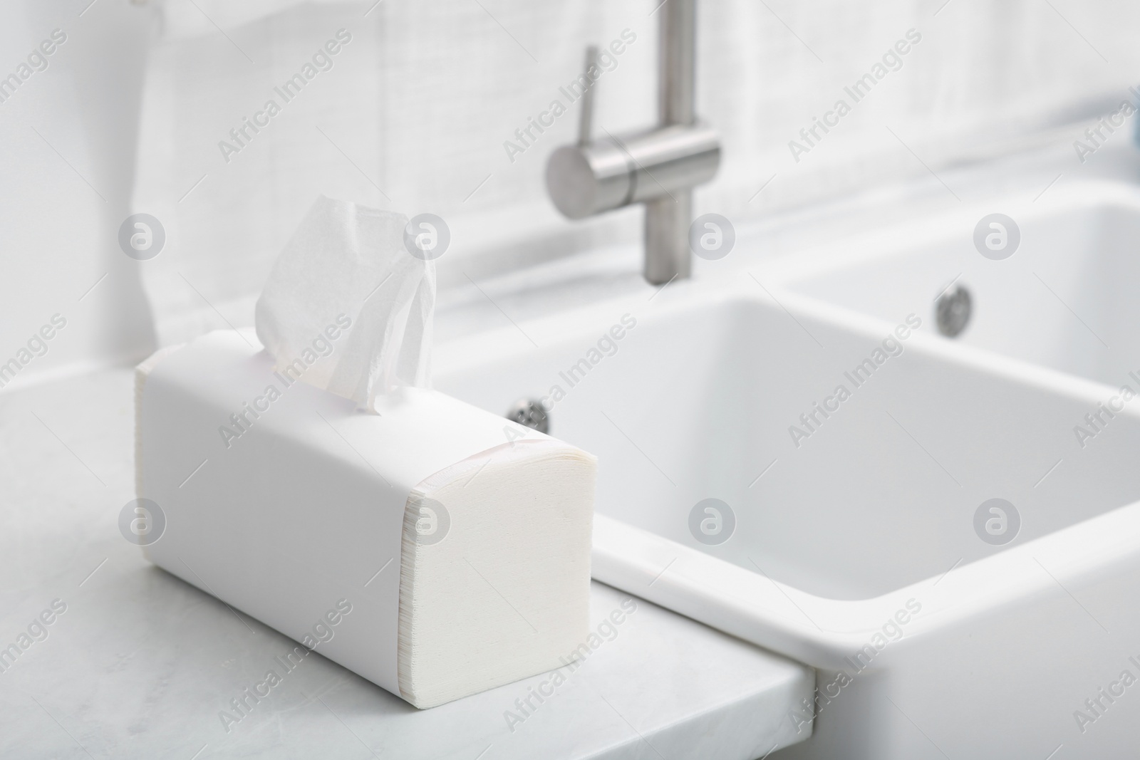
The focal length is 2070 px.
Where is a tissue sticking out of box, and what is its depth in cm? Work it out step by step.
Pixel: (349, 296)
Edge pixels: (322, 196), (374, 408)
Span in the image = √((374 - 322)² + (408 - 196)²) = 218 px
True span ≈ 9.6 cm
Depth = focal length · true span / span in the image = 2070 · 9.6 / 218 = 91.2 cm
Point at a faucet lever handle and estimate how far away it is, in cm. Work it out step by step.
Pixel: (587, 98)
Edge pixels: (583, 146), (592, 45)
Span in the image = √((592 - 583)² + (146 - 45)²) = 101 px
True span ≈ 6.1 cm
Depth = focal length · true span / span in the image = 2070 · 6.1 / 101 = 125.0 cm
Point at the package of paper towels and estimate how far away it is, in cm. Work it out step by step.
Pixel: (365, 493)
Edge pixels: (163, 350), (570, 651)
Span in the image = √((570 - 163)² + (651 - 350)²) = 506 px
True span ≈ 21.2 cm
Depth = focal length · true span / span in the image = 2070 · 21.2 / 506 = 86.7 cm
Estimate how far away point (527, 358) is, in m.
1.179
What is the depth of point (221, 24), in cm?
116.8
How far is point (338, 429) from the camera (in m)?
0.865
